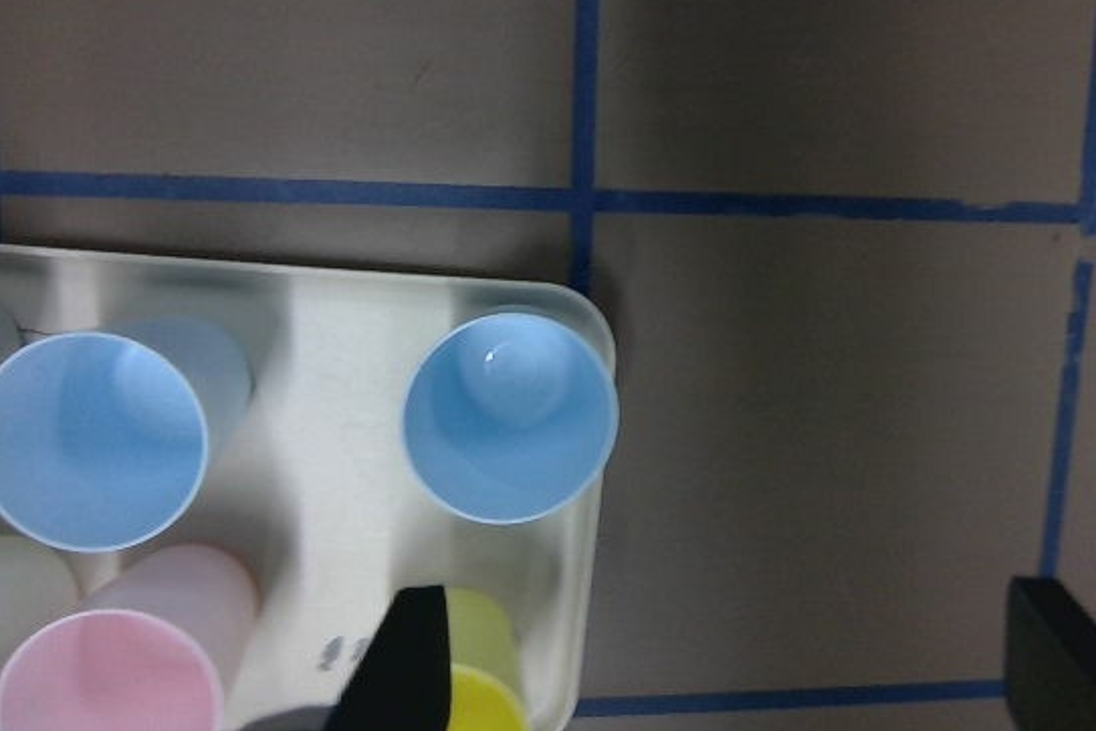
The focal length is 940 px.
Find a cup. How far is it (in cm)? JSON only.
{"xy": [116, 416], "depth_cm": 38.6}
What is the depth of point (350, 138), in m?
0.394
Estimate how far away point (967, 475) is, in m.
0.455
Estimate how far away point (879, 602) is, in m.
0.458
